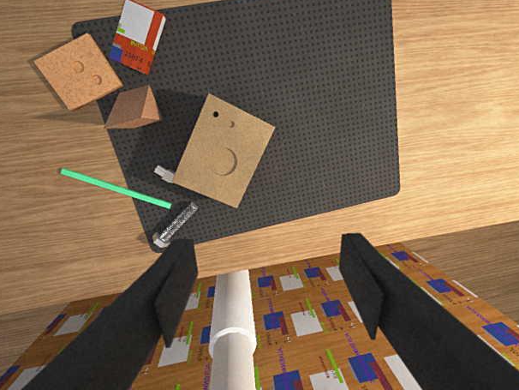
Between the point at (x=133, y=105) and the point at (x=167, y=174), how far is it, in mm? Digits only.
107
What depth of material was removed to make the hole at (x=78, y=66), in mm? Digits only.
3
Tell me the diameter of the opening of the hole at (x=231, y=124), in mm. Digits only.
9
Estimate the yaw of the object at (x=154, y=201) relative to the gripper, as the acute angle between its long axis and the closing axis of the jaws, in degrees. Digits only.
25
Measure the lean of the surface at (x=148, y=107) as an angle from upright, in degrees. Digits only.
0
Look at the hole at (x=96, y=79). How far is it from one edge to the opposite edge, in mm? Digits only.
13
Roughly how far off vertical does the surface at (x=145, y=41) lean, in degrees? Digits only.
78
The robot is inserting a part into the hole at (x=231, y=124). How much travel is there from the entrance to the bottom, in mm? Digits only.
3
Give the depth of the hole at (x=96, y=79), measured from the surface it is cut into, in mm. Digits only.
4
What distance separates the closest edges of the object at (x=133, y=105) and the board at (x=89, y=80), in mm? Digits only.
6
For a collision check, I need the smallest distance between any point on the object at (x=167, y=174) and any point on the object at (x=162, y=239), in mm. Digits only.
41
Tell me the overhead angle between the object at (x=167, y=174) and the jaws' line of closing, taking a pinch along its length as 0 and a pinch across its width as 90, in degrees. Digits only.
37
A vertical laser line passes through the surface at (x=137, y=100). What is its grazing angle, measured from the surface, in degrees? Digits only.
31
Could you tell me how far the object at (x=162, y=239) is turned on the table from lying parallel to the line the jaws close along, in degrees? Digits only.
43
